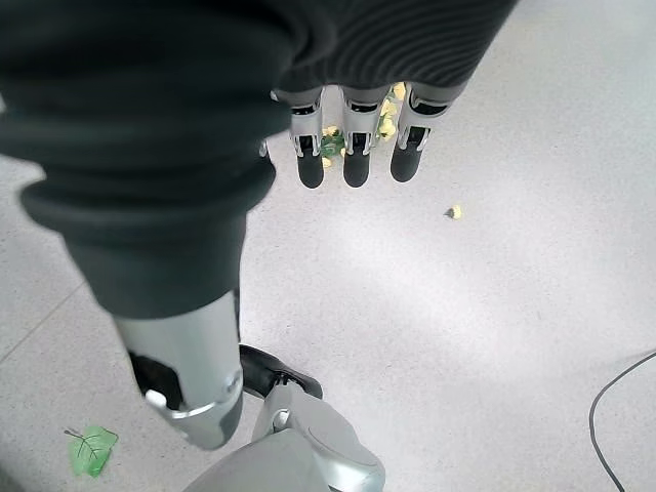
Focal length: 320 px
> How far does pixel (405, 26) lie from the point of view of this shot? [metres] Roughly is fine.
0.07
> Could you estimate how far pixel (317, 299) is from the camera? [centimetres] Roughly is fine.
62
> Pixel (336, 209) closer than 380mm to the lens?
nope
